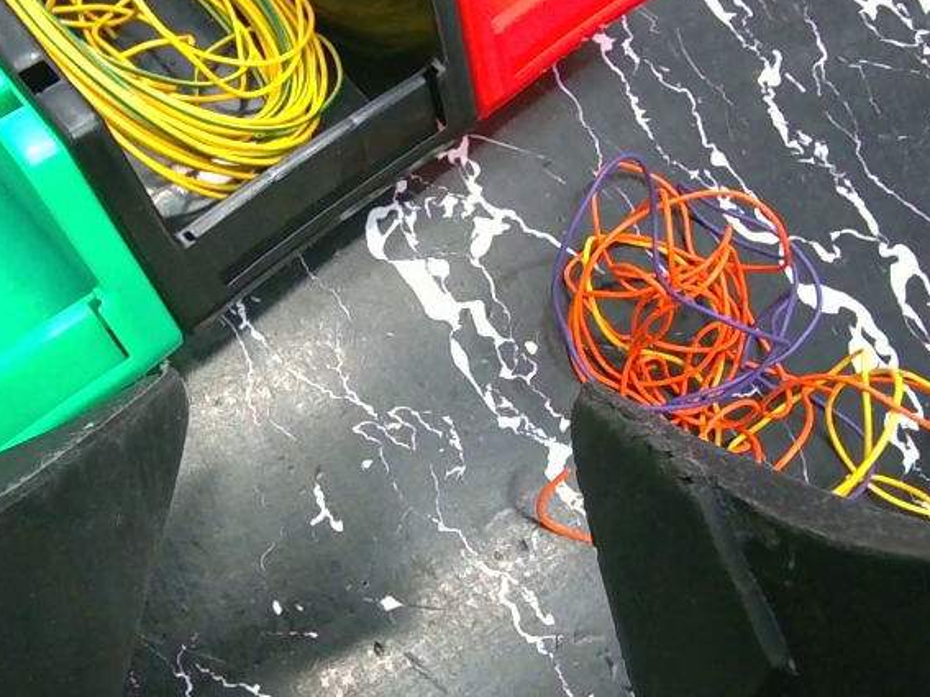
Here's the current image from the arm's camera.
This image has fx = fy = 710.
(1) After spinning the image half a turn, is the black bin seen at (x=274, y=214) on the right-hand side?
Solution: Yes
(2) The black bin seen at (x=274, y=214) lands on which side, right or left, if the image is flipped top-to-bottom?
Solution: Left
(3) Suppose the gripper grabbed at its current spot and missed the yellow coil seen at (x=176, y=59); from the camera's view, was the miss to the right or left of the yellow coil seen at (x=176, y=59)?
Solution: Right
